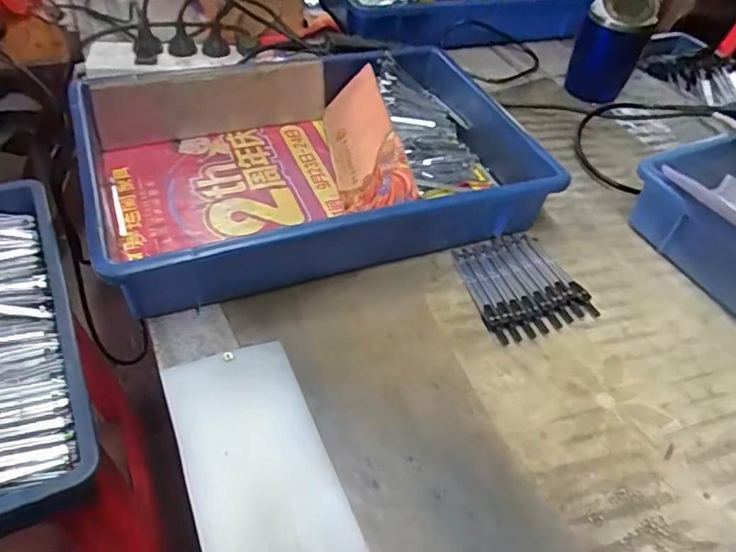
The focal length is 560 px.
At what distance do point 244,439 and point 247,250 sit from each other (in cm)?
13.9

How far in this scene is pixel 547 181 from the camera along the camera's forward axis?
0.519 meters

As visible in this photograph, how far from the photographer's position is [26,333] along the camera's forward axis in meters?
0.575

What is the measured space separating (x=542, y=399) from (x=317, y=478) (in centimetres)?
19.3

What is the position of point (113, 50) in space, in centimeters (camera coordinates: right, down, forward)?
(-27.9, -24.8, 61.2)

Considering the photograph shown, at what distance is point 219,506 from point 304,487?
0.054 metres

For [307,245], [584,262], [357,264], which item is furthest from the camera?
[584,262]

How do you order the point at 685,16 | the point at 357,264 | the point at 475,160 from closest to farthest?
the point at 357,264 < the point at 475,160 < the point at 685,16

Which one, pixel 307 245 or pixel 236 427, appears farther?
pixel 307 245

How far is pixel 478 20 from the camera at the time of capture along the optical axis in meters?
0.807

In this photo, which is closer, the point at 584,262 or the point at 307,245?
the point at 307,245

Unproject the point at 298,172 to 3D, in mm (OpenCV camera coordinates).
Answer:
(-75, -111, 597)

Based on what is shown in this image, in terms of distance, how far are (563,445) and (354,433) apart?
0.518 feet

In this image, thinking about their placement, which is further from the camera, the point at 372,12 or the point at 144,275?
the point at 372,12

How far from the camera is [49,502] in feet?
1.452

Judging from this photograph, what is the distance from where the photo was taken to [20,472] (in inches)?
19.11

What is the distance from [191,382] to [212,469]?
68mm

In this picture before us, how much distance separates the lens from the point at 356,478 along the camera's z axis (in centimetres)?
38.4

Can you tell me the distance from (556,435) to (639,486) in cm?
6.5

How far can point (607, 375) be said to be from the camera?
1.533ft

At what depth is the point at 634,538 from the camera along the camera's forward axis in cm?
37.8

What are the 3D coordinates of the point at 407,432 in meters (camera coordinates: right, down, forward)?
(0.029, 0.116, 0.414)

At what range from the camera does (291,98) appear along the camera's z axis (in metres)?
0.659
